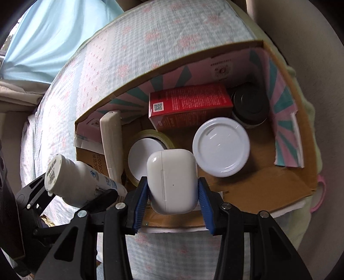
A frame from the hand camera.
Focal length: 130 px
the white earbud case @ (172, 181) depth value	102 millimeters
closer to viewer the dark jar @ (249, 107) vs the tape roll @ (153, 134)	the dark jar
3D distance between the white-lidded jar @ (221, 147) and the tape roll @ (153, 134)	99 millimeters
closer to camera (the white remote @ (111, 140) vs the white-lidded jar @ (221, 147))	the white-lidded jar
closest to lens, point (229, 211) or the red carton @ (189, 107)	point (229, 211)
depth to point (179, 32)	225 millimeters
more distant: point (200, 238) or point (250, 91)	point (200, 238)
